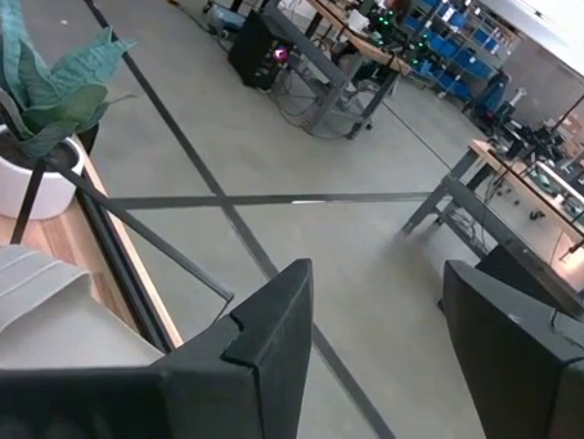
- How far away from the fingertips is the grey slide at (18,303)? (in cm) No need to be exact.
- 35 centimeters
